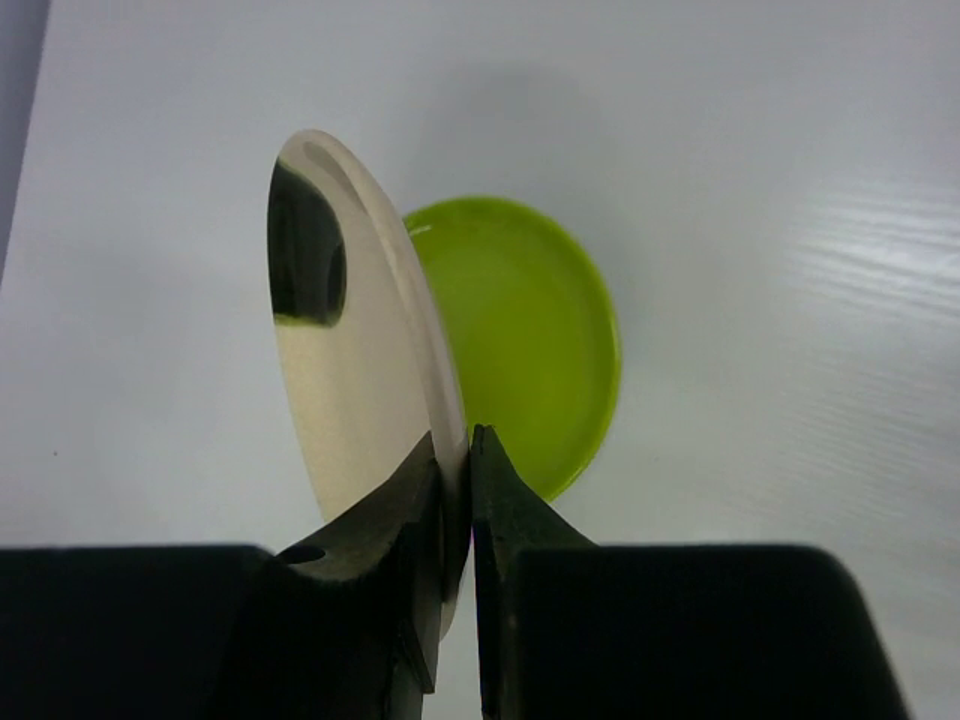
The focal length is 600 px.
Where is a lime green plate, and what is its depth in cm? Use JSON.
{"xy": [521, 299], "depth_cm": 27.1}
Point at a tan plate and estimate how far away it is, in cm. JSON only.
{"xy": [365, 353], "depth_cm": 17.4}
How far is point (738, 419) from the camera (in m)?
0.24
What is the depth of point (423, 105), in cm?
30.6
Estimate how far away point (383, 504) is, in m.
0.09
